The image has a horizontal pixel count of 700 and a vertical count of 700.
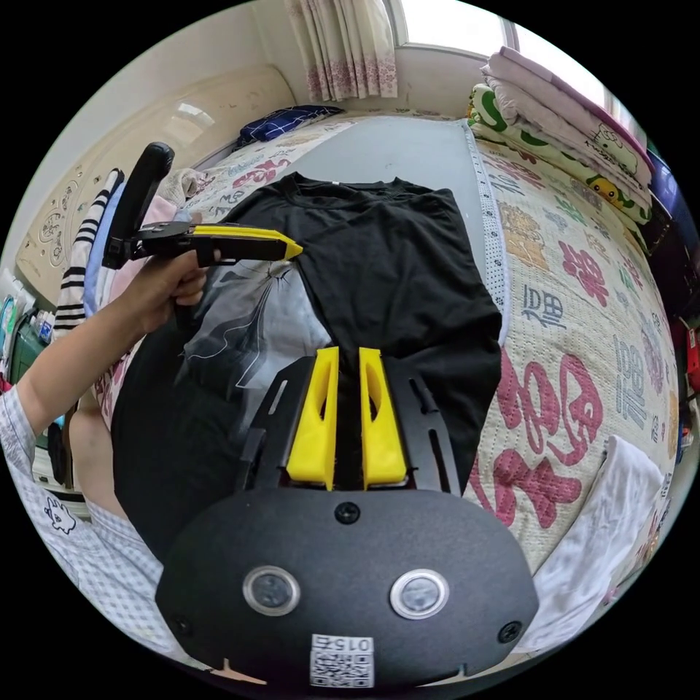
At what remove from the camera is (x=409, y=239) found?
0.750 feet

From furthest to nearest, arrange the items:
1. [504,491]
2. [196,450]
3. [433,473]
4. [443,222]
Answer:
1. [443,222]
2. [196,450]
3. [504,491]
4. [433,473]

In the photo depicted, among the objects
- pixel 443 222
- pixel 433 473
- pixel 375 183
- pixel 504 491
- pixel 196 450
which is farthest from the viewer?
pixel 375 183

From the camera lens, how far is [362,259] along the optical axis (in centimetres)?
23.0

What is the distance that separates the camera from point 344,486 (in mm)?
155

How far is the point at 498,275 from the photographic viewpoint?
0.208m

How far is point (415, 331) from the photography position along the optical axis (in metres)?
0.188

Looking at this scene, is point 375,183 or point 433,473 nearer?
point 433,473

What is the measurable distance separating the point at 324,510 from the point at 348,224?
307 mm

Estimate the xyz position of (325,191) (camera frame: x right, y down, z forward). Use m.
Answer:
(-0.037, -0.281, 0.290)

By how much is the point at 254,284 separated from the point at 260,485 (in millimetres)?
250

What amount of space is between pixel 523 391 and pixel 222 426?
323 mm

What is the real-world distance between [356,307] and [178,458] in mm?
281

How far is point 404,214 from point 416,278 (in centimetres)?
11.1

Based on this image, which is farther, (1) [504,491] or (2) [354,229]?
(2) [354,229]

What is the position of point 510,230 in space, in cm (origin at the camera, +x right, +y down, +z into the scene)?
(27.2, -20.7, 24.0)

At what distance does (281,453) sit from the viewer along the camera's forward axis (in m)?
0.064

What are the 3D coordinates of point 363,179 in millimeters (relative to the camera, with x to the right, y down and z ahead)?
(31, -336, 310)

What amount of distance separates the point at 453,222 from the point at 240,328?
306 millimetres

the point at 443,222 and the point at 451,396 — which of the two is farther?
the point at 443,222

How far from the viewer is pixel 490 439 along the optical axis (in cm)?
16.4

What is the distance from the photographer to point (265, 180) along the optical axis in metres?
0.408

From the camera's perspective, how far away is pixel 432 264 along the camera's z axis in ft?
0.695
